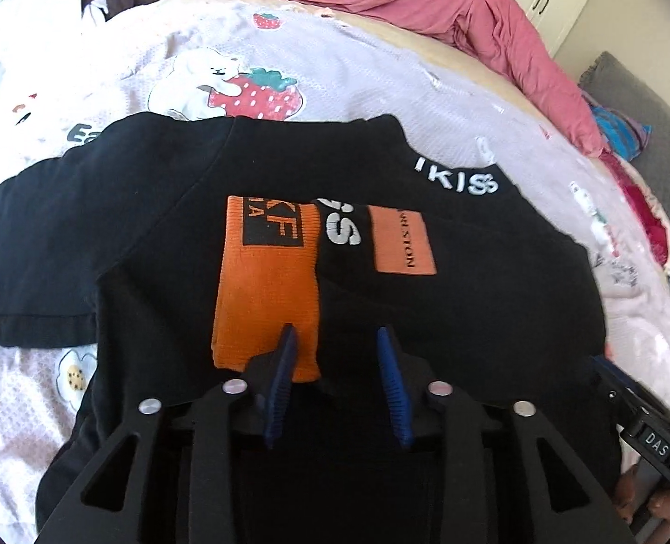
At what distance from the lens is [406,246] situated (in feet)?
0.557

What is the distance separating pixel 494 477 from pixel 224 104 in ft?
0.932

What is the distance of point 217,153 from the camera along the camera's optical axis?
0.492ft

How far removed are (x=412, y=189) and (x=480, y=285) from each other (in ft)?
0.280

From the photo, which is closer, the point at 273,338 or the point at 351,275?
the point at 273,338

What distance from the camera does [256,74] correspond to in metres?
0.239

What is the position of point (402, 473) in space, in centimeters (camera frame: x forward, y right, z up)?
(11.2, 3.3, -9.8)

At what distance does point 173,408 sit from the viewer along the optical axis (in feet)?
0.218

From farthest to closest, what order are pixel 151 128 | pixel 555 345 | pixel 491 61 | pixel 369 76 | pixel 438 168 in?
1. pixel 491 61
2. pixel 369 76
3. pixel 438 168
4. pixel 555 345
5. pixel 151 128

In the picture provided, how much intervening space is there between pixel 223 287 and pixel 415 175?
0.555 feet

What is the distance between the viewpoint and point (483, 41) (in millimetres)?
685

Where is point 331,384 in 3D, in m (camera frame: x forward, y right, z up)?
(0.116, -0.001, -0.048)

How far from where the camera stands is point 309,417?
10.7cm

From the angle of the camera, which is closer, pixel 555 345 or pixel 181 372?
pixel 181 372

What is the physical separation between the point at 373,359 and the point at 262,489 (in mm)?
77

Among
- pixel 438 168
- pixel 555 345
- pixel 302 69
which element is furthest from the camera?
pixel 302 69

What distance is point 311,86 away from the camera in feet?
0.824

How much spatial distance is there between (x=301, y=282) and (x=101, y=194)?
12.6cm

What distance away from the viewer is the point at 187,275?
0.114 m

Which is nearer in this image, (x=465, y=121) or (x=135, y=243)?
(x=135, y=243)

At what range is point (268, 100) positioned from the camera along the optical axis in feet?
0.735

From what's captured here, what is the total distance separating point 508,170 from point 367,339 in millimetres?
284

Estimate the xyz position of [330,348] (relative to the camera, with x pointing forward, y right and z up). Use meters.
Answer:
(0.123, -0.002, -0.034)
